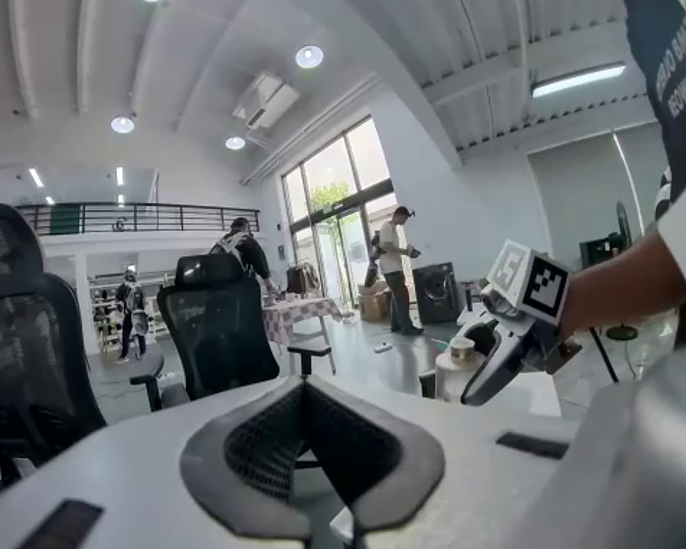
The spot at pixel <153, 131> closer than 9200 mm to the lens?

yes

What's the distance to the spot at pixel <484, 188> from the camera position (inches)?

133.3 in

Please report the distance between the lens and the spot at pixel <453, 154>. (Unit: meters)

3.002 m

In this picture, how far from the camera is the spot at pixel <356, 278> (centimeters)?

548.6 cm

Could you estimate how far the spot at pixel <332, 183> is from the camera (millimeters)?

5409 mm

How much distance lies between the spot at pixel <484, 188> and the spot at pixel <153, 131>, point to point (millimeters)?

8165 mm

